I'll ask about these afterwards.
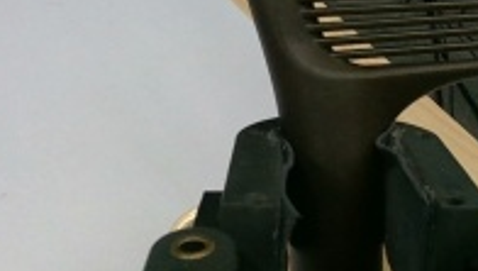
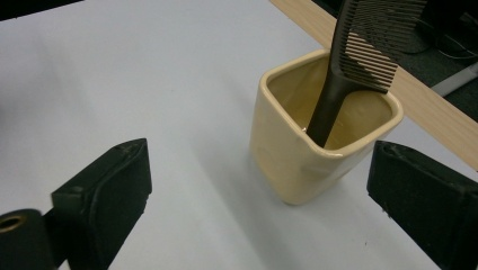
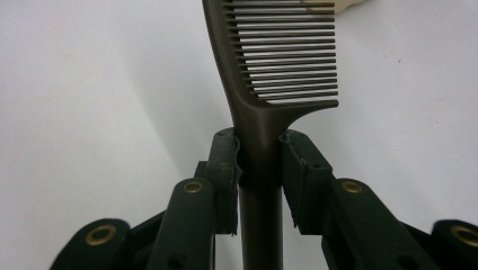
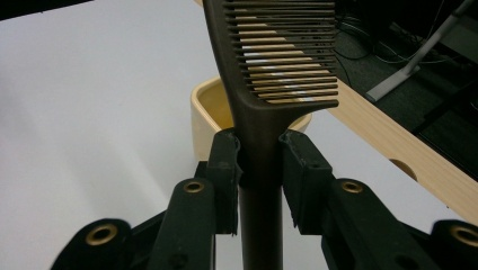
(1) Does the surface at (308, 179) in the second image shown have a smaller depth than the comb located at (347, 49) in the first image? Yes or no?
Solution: No.
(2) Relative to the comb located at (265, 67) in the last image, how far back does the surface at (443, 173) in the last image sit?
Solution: 0.24 metres.
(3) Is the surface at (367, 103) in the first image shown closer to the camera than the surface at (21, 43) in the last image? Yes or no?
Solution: Yes.
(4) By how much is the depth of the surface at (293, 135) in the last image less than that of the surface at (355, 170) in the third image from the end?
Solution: 0.16 metres.
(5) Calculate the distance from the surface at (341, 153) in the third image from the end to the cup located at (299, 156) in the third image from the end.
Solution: 0.03 metres.
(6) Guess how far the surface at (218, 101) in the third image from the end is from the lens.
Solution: 0.30 metres.
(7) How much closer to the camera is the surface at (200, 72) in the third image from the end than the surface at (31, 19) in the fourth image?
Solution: 0.06 metres.
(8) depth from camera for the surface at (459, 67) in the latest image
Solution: 1.49 metres.
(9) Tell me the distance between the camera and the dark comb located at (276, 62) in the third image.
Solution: 0.09 metres.
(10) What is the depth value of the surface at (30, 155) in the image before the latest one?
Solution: 0.17 metres.
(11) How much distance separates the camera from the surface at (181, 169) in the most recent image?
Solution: 0.28 metres.
